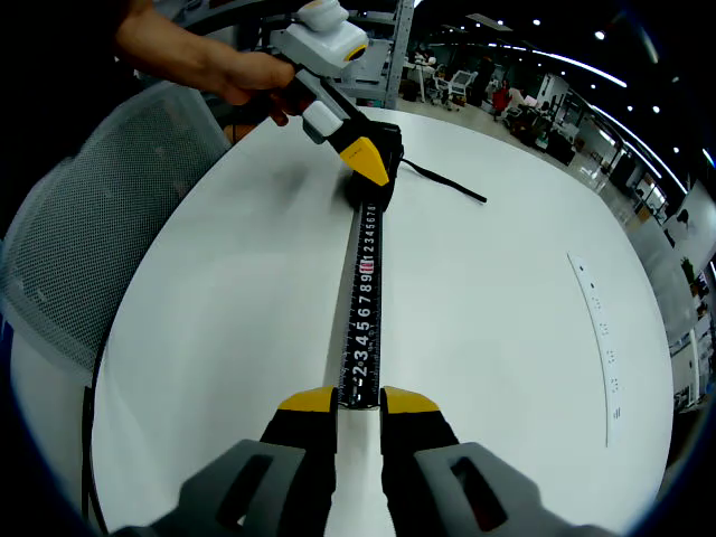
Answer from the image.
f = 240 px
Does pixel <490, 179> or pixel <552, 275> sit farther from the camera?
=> pixel <490, 179>
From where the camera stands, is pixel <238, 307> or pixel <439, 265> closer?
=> pixel <238, 307>
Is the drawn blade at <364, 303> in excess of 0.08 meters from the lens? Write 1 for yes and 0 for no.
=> 1
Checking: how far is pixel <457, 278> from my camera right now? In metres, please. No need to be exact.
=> 0.22
